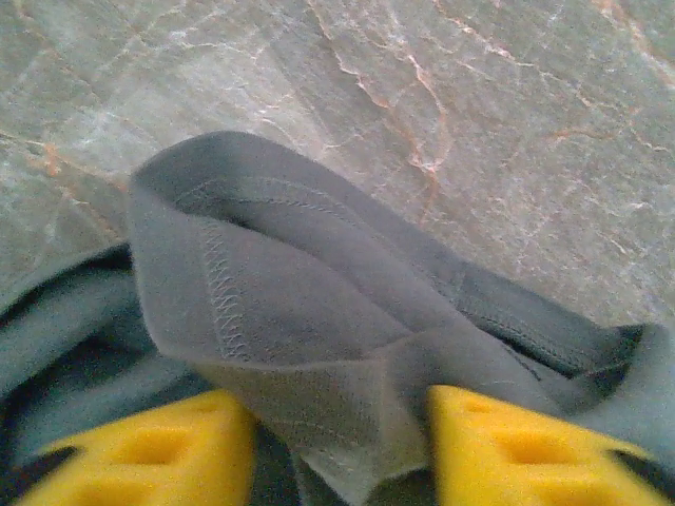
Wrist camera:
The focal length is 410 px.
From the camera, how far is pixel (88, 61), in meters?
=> Approx. 0.128 m
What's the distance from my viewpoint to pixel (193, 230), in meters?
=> Approx. 0.092 m
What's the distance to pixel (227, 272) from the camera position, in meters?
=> Approx. 0.088 m
